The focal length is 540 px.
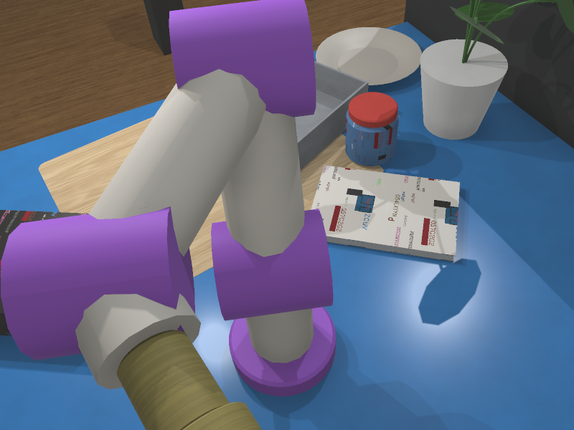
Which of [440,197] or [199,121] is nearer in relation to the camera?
[199,121]

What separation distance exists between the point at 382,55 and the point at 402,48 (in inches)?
1.80

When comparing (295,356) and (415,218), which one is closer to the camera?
(295,356)

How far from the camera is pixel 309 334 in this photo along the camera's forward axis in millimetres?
647

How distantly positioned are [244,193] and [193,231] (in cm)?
8.8

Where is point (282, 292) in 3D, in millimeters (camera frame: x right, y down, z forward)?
(-5, 75, 526)

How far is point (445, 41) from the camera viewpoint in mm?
938

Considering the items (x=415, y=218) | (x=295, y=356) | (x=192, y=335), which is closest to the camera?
(x=192, y=335)

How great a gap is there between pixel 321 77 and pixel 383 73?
0.141m

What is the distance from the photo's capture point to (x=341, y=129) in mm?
979

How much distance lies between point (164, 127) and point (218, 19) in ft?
0.330

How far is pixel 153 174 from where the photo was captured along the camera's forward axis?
15.72 inches

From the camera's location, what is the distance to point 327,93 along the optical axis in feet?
3.487

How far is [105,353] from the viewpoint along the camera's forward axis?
34.7 cm

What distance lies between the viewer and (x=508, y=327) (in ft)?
2.318

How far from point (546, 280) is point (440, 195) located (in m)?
0.197

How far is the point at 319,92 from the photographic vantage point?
3.506ft

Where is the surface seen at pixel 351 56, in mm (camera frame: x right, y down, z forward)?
(136, -336, 1145)

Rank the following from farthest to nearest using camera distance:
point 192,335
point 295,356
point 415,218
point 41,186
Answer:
1. point 41,186
2. point 415,218
3. point 295,356
4. point 192,335

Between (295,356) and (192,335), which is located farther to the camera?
(295,356)

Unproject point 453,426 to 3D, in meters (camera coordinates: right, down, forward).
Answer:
(0.194, 0.246, 0.628)

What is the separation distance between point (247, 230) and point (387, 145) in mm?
448

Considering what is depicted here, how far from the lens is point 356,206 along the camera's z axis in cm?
84.6
